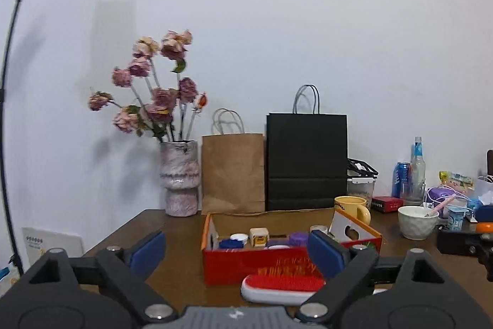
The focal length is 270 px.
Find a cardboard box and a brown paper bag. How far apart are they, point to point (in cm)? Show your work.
Cardboard box: pixel (224, 267), depth ≈ 41.2 cm
Brown paper bag: pixel (231, 158), depth ≈ 85.6 cm
Offset in the image plane ≈ 19.3 cm
Depth offset = 85.6 - 41.2 = 44.4 cm
Total distance = sqrt(offset in the image plane^2 + depth offset^2) = sqrt(19.3^2 + 44.4^2) = 48.4 cm
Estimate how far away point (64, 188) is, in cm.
96.4
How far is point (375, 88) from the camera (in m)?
0.86
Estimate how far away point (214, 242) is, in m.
0.56
